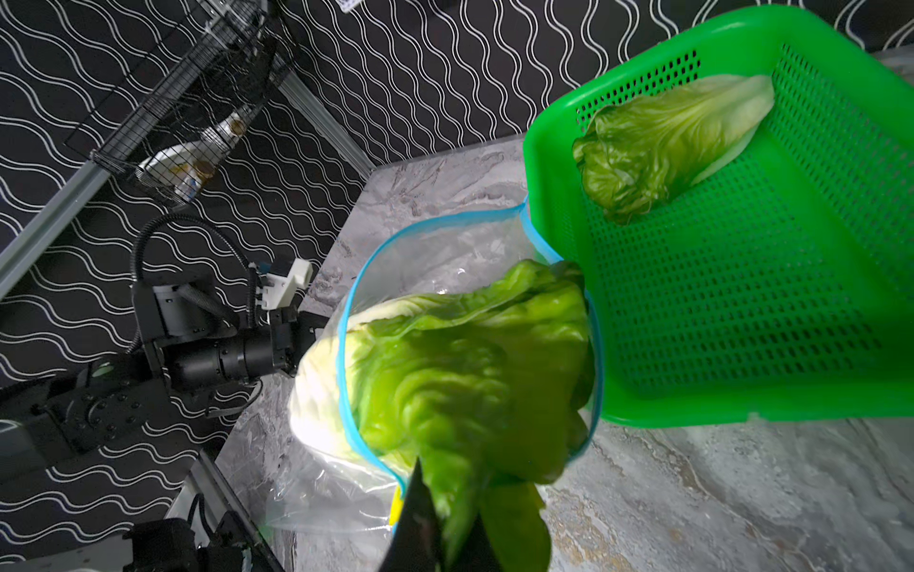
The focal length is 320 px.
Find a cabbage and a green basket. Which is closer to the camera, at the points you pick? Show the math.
Cabbage: pixel (655, 144), depth ≈ 31.7 cm
Green basket: pixel (753, 289), depth ≈ 28.6 cm
Compare the depths: 28.6 < 31.7
Answer: green basket
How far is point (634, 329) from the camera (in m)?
0.323
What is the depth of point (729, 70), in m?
0.343
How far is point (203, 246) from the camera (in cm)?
65.9
